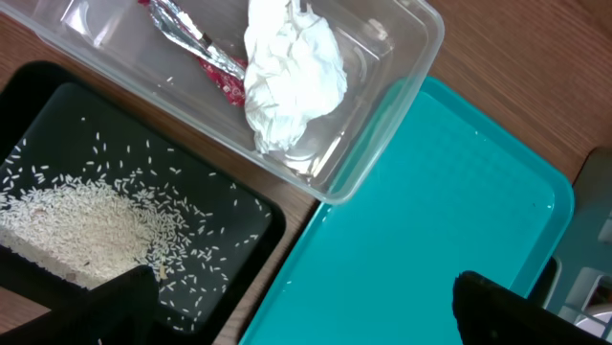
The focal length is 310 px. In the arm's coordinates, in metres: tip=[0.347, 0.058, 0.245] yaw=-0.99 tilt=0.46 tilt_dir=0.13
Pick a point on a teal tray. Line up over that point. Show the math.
Teal tray: at (460, 207)
Where the gripper would land: (259, 193)
Error right in the image: about 0.250 m
Error up in the image: about -0.022 m
Image right, in the arm's axes = (cos(yaw), sin(yaw)) = (cos(-0.99), sin(-0.99)) = (0.549, -0.836)
Image up, in the arm's axes = (-sin(yaw), cos(yaw)) = (0.836, 0.549)
Move = error right * image right + error up * image up = 0.250 * (0.549, -0.836) + (-0.022) * (0.836, 0.549) = (0.119, -0.221) m
New position = tip + move = (0.347, 0.058) + (0.119, -0.221) = (0.466, -0.163) m
Distance to move = sqrt(0.119^2 + (-0.221)^2) = 0.251 m
Lined up to begin with (within 0.02 m)? 0.251 >= 0.02, so no
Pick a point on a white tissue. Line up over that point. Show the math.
White tissue: at (296, 76)
Where the gripper would land: (259, 193)
Error right in the image: about 0.032 m
Error up in the image: about 0.116 m
Image right, in the arm's axes = (cos(yaw), sin(yaw)) = (cos(-0.99), sin(-0.99)) = (0.549, -0.836)
Image up, in the arm's axes = (-sin(yaw), cos(yaw)) = (0.836, 0.549)
Move = error right * image right + error up * image up = 0.032 * (0.549, -0.836) + 0.116 * (0.836, 0.549) = (0.115, 0.037) m
New position = tip + move = (0.347, 0.058) + (0.115, 0.037) = (0.462, 0.095) m
Distance to move = sqrt(0.115^2 + 0.037^2) = 0.121 m
Lined up to begin with (within 0.02 m)? 0.121 >= 0.02, so no
